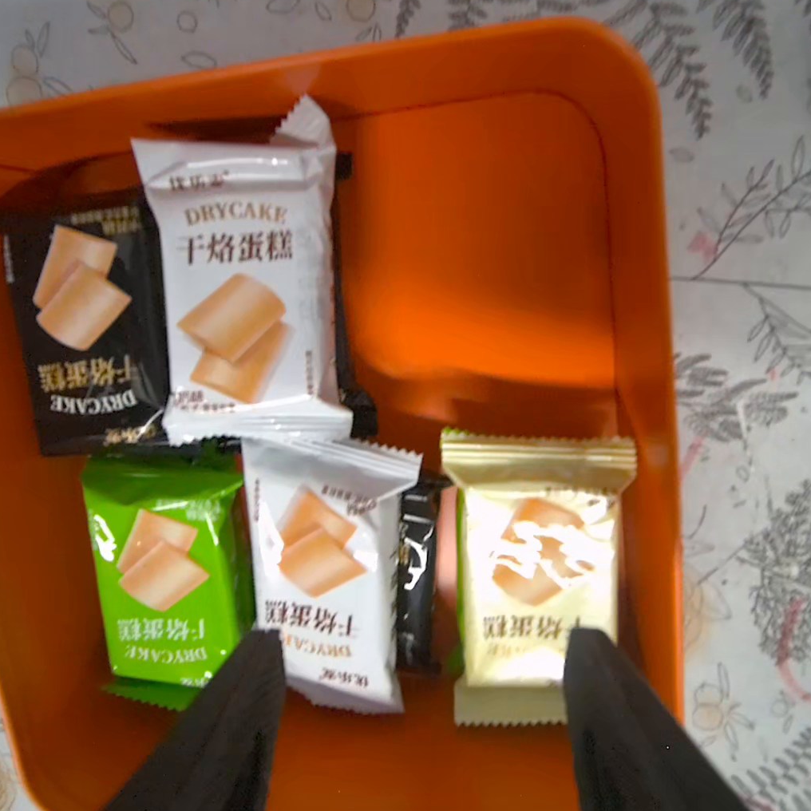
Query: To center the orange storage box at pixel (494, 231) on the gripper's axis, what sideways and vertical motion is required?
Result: 0.8 inches right and 1.7 inches up
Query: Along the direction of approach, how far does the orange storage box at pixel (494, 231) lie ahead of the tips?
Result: 4.1 inches
